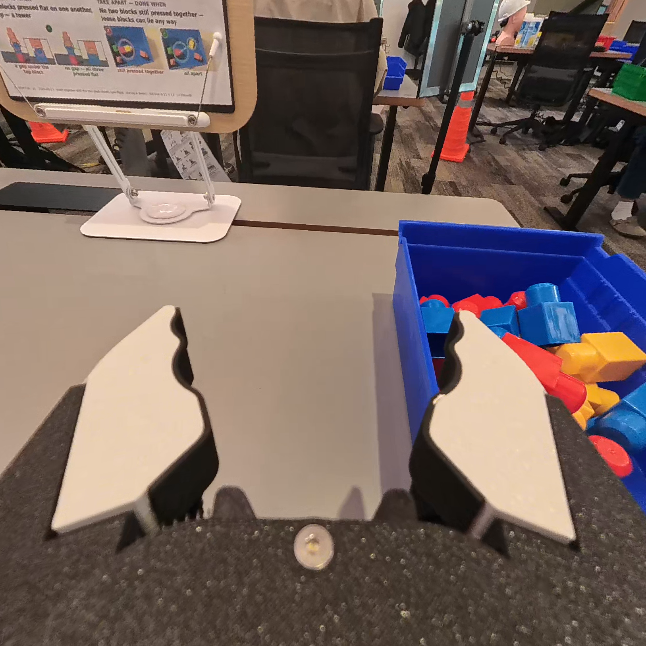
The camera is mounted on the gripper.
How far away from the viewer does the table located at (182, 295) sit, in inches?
approximately 15.6 in
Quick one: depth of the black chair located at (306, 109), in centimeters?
approximately 108.2 cm
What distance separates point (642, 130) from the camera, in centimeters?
approximately 181.4 cm
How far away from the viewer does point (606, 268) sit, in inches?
approximately 12.8 in
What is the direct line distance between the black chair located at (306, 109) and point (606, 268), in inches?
approximately 41.7 in
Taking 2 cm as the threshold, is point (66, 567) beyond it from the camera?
yep
